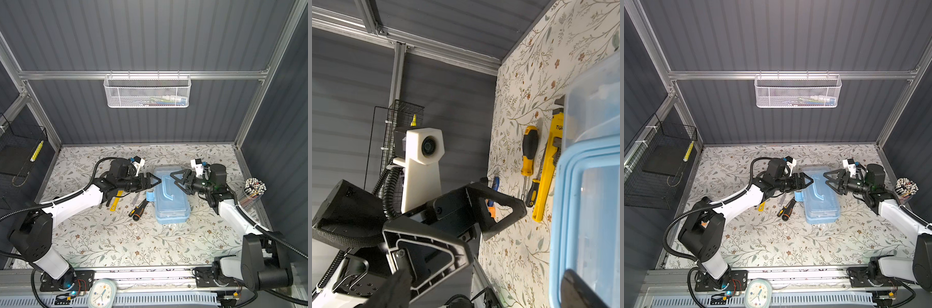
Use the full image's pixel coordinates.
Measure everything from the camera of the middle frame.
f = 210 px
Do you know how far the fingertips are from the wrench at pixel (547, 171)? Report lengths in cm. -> 34 centimeters, roughly.
